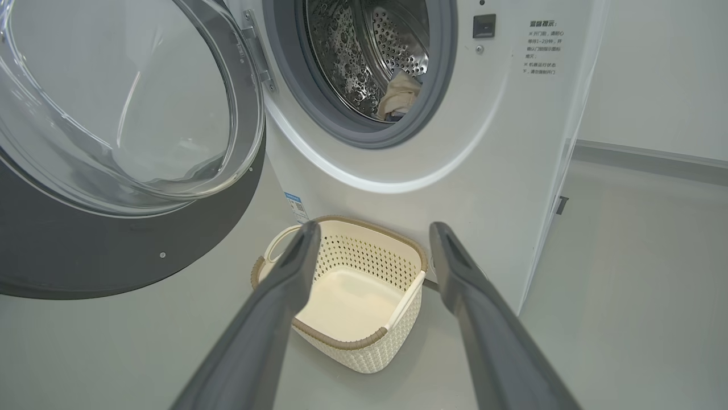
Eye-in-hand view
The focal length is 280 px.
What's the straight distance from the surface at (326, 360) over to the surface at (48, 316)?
0.788 m.
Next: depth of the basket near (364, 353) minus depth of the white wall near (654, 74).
-0.239 m.
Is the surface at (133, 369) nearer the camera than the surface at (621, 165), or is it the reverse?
The surface at (133, 369).
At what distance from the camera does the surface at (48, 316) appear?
0.704 m.
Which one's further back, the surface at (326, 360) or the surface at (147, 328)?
The surface at (147, 328).
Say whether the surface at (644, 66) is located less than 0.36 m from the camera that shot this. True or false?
False.
